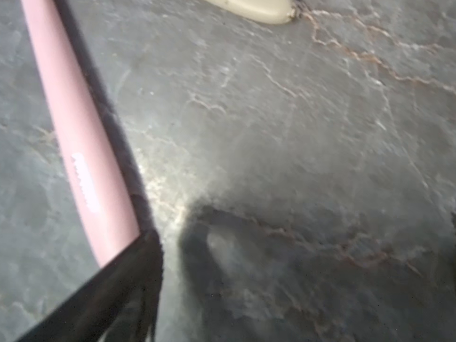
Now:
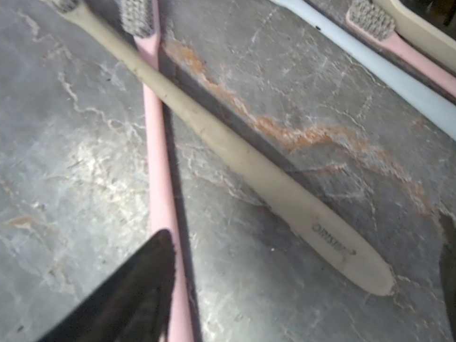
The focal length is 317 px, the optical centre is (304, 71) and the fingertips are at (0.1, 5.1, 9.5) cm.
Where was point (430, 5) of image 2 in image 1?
out of view
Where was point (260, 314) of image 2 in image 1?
[162, 85]
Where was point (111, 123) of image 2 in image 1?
out of view
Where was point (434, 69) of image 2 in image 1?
out of view
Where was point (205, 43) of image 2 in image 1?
out of view
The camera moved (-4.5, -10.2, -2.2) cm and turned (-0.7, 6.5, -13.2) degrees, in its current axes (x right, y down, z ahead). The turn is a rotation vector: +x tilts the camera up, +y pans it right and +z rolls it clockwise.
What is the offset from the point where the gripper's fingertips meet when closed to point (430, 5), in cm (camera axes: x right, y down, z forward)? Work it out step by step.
In image 1: out of view, so can't triangulate
Estimated depth ≈ 13.3 cm
Right of the camera ≈ 5.3 cm
Down from the camera ≈ -2.5 cm
Offset = (right, down, depth) − fingertips = (5.3, -2.5, 13.3) − (0.1, 5.1, 9.5) = (5.2, -7.6, 3.8) cm
Would closing now pinch that exact spot? no
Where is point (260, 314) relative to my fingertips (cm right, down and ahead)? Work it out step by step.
In image 1: (162, 85)
Lens distortion: small
Corrected for the turn = (162, 85) rotated by (0.7, -6.5, 13.2) degrees = (118, 43)
Shift in y = 43 − 314 = -271 px
Pixels from centre = 43 − 71 = -28 px
Depth = (focal length × move down − pixels from centre × move ahead) / shift = (317 × (-10.2) − (-28) × (-2.2)) / (-271) = (-3233.4 − 61.6) / (-271) = -3295 / (-271) = 12.2 cm
Right of the camera ≈ -1.7 cm
Down from the camera ≈ 8.8 cm
Offset = (right, down, depth) − fingertips = (-1.7, 8.8, 12.2) − (0.1, 5.1, 9.5) = (-1.8, 3.7, 2.7) cm
Would closing now pinch that exact spot? no
